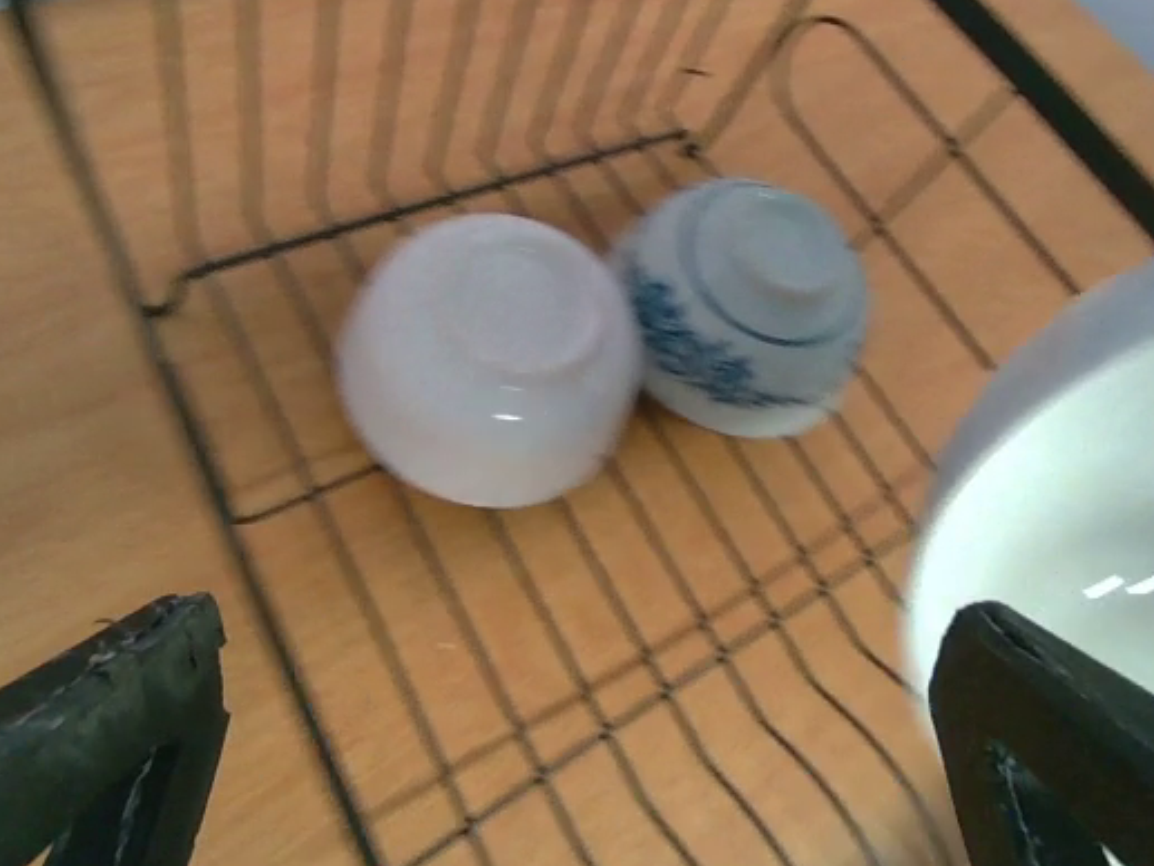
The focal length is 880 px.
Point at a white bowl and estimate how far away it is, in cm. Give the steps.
Location: (487, 344)
Opposite edges: (359, 295), (621, 426)
Apparent size = √((621 − 359)² + (426 − 295)²) = 293 px
Actual size ≈ 10.2 cm
Depth = focal length × actual size / apparent size = 880 × 10.2 / 293 = 30.6 cm
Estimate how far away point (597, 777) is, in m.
0.30
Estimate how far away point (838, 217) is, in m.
0.47
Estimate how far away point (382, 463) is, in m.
0.33
